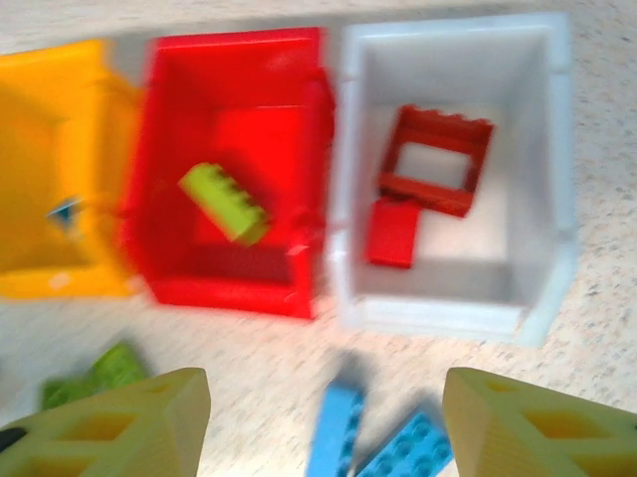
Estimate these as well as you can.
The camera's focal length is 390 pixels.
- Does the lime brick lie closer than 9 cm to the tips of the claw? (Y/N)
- N
